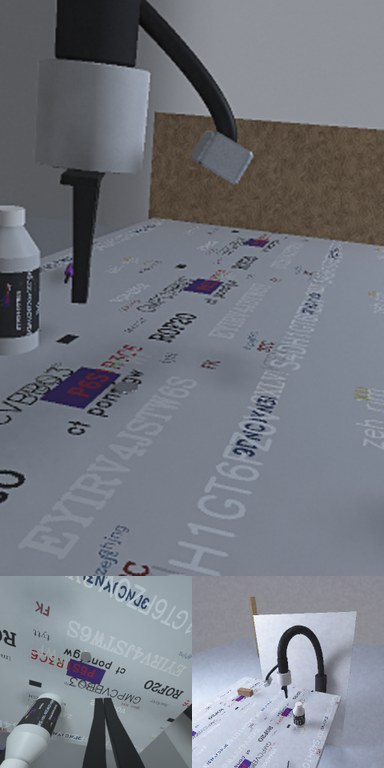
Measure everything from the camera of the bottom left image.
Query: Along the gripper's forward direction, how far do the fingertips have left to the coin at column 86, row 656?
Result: 7.5 cm
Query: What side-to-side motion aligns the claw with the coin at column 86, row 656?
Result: left 2.4 cm
